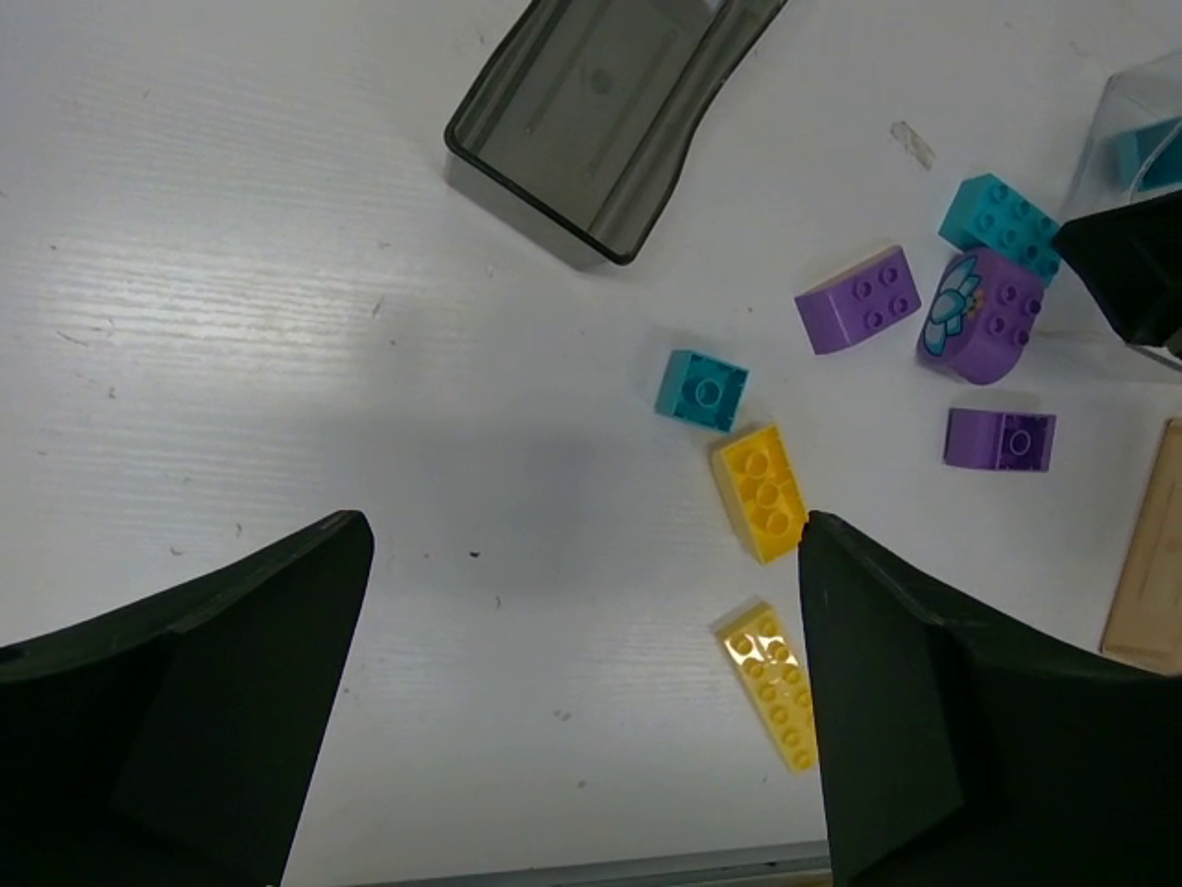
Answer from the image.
Which vertical edge of the picture, left or right, is nearest to the long yellow brick located at [772, 680]?
Right.

To slide the long yellow brick located at [772, 680] toward the centre of the photo, which side of it should you push on, left or right?
Right.

